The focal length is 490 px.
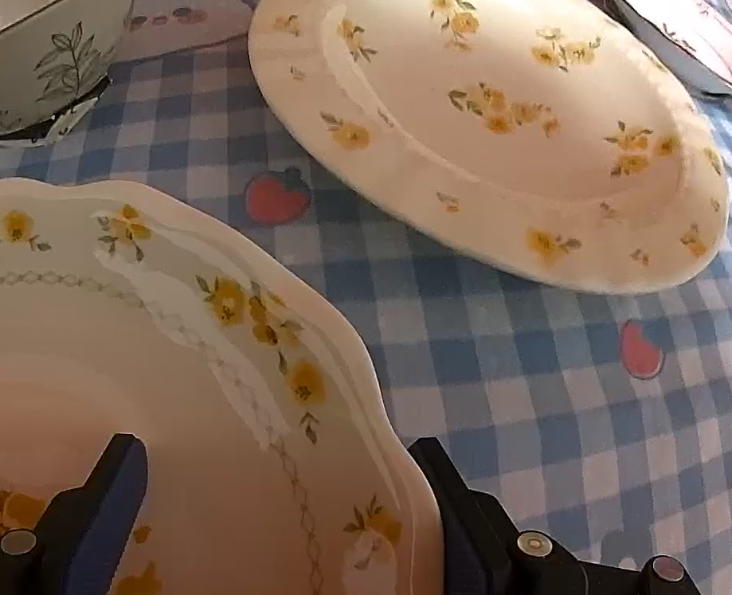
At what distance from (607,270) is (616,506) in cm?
7.3

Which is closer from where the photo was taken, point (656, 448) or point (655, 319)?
point (656, 448)

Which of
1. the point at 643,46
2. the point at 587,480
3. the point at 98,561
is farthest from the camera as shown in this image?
the point at 643,46

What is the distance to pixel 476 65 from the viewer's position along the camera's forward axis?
20.4 cm

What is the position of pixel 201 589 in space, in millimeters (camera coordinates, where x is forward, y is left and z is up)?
(100, 38, -72)

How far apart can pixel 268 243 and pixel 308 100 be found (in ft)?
0.154

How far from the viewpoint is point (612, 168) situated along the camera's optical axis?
0.597 ft

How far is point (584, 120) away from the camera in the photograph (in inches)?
7.77

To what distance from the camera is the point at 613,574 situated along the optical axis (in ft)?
0.239

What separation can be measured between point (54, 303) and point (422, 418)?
0.110m

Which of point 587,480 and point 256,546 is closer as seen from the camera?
point 256,546

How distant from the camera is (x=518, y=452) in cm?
13.6

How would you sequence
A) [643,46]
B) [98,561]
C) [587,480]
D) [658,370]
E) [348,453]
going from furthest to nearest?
1. [643,46]
2. [658,370]
3. [587,480]
4. [348,453]
5. [98,561]

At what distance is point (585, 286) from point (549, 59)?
0.489ft

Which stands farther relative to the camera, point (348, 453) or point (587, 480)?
point (587, 480)

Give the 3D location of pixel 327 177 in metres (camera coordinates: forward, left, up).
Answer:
(0.170, 0.013, 0.043)

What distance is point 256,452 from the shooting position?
112 mm

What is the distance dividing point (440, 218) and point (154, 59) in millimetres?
159

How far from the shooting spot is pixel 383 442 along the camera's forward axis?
0.097 m

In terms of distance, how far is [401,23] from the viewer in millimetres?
202

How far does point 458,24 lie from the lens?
213 mm

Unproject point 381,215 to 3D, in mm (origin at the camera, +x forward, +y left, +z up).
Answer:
(166, -6, 28)

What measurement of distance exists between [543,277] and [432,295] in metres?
0.042
